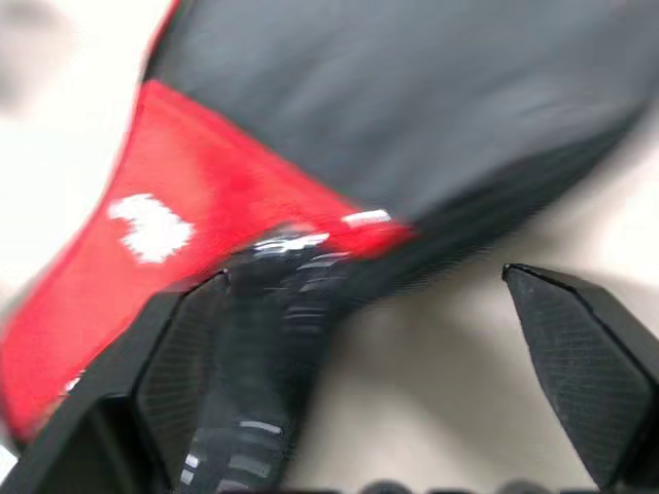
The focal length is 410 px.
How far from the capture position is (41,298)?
159mm

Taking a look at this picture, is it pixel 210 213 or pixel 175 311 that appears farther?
pixel 210 213

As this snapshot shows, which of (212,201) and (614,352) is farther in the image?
(212,201)

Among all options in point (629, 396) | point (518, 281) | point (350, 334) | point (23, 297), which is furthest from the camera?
point (23, 297)

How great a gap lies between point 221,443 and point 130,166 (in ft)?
0.361

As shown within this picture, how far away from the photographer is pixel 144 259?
146mm

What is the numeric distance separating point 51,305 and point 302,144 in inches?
4.51

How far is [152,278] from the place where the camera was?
143mm

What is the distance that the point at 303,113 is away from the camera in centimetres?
14.5

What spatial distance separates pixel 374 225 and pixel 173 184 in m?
0.078

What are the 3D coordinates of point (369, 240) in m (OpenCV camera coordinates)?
(0.014, -0.002, 0.123)

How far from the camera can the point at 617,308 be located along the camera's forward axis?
74mm

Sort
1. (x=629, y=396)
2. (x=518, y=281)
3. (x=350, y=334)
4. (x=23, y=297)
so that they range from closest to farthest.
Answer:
1. (x=629, y=396)
2. (x=518, y=281)
3. (x=350, y=334)
4. (x=23, y=297)

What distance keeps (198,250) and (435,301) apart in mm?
80

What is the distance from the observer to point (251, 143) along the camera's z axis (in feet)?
0.486

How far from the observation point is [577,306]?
2.96 inches

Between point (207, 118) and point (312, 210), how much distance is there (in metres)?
0.061

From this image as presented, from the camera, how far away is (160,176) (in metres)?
0.154

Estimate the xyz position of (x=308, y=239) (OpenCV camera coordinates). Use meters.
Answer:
(-0.005, -0.002, 0.129)

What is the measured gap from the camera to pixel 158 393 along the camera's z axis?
6.4cm

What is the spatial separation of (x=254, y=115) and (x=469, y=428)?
0.411ft

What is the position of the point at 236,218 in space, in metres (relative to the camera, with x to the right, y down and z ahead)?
(-0.030, -0.009, 0.139)

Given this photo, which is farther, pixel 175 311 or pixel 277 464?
pixel 277 464
